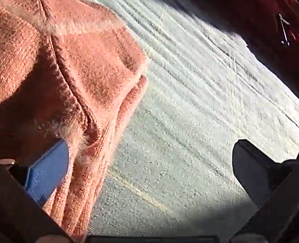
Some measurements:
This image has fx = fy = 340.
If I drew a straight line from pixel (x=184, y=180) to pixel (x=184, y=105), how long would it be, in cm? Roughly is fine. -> about 12 cm
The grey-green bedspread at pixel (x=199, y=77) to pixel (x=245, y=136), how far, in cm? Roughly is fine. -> about 11 cm
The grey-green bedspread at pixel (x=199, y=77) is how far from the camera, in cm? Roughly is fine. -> about 49 cm
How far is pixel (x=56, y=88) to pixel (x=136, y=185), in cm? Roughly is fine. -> about 11 cm
